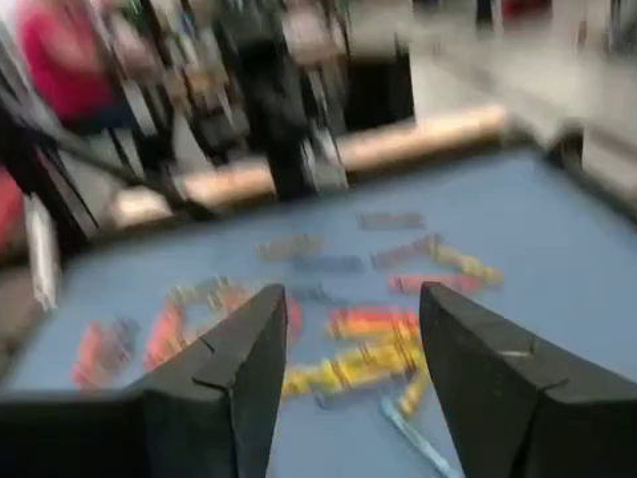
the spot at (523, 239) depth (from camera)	48.0 cm.
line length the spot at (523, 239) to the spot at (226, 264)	36.0 cm.
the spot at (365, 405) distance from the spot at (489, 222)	28.2 cm.
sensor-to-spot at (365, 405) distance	35.5 cm.
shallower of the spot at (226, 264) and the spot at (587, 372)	The spot at (587, 372).
